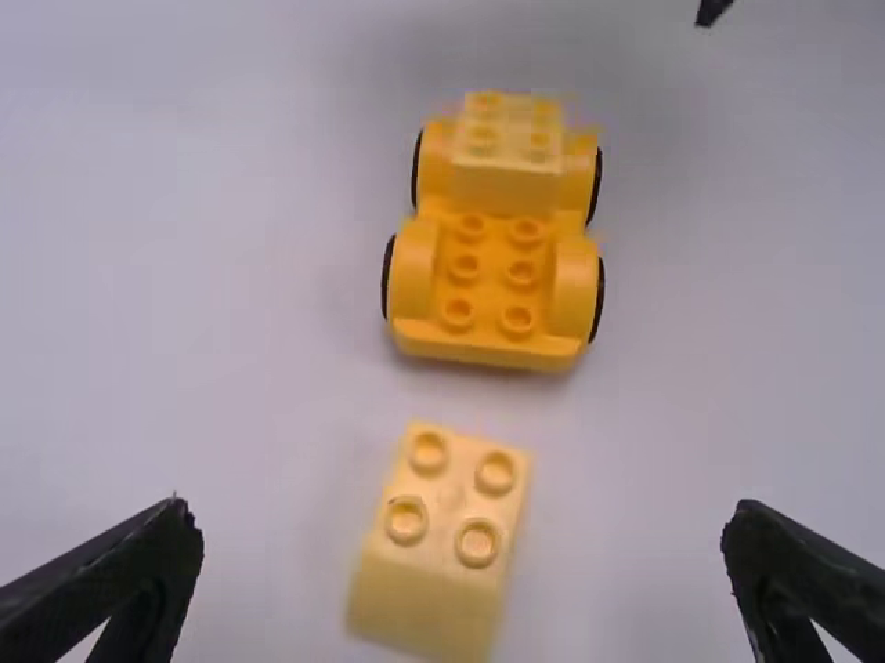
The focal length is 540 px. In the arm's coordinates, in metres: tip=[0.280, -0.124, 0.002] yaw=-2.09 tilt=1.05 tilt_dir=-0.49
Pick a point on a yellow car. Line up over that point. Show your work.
Yellow car: pixel (491, 325)
Spot straight below the gripper: (462, 554)
Gap right in the picture ≈ 0.009 m
Gap up in the picture ≈ 0.059 m
Picture right, in the arm's axes = (cos(yaw), sin(yaw)) = (cos(-2.09), sin(-2.09)) = (-0.496, -0.868)
Picture up, in the arm's axes = (-sin(yaw), cos(yaw)) = (0.868, -0.496)
Move = gap right * picture right + gap up * picture up = 0.009 * (-0.496, -0.868) + 0.059 * (0.868, -0.496) = (0.047, -0.037) m
Goal = tip + move = (0.280, -0.124) + (0.047, -0.037) = (0.327, -0.161) m
Length of the move = sqrt(0.047^2 + (-0.037)^2) = 0.060 m
Lined up to begin with (within 0.02 m)? 0.060 >= 0.02, so no
